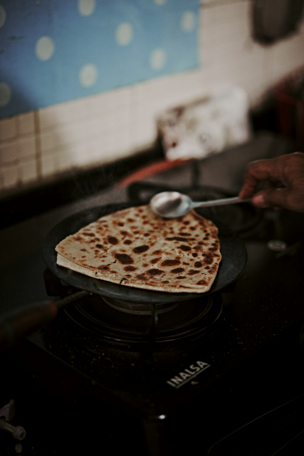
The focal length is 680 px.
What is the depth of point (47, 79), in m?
1.11
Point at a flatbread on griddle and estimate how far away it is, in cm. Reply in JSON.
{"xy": [146, 250], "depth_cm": 87.6}
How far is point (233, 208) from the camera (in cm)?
109.0
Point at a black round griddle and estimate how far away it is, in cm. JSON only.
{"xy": [133, 293], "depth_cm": 77.6}
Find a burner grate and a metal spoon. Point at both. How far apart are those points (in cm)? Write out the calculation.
Burner grate: at (145, 319), depth ≈ 82.4 cm
Metal spoon: at (183, 203), depth ≈ 96.9 cm
Difference across the image ≈ 15.5 cm
Depth difference = 96.9 - 82.4 = 14.5 cm
Distance = √(difference across the image² + depth difference²) = √(15.5² + 14.5²) = 21.2 cm
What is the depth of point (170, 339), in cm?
78.7
